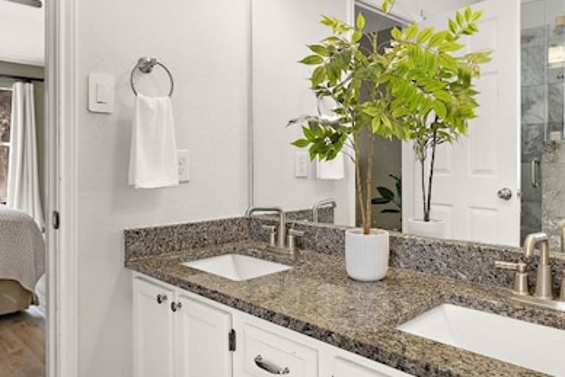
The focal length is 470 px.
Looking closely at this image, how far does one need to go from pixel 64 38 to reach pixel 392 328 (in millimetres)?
1367

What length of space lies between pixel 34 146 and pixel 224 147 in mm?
4489

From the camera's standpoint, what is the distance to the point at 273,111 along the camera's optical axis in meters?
2.03

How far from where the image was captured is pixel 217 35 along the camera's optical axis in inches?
78.2

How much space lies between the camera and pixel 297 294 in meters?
1.30

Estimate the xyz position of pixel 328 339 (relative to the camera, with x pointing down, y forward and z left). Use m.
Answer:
(0.33, 1.04, -0.10)

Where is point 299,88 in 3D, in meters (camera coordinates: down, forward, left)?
(-0.42, 1.93, -0.07)

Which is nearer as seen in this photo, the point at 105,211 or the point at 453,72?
the point at 453,72

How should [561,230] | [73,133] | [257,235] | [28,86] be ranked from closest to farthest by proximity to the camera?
[561,230], [73,133], [257,235], [28,86]

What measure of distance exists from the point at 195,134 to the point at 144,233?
445mm

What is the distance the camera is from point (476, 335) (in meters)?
1.18

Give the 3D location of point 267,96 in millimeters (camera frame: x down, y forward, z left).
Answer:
(-402, 2047, 64)

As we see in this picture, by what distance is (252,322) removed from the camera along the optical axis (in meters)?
1.24

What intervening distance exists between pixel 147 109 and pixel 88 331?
79 cm

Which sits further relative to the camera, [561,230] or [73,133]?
[73,133]

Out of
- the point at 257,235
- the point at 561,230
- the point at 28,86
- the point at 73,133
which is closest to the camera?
the point at 561,230

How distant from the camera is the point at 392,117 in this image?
1.37 metres

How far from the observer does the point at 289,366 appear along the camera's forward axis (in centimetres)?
115

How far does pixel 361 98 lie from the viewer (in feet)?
4.98

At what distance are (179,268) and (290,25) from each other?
3.53ft

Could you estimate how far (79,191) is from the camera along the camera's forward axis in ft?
5.38

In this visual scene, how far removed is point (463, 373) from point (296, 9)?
1557 millimetres
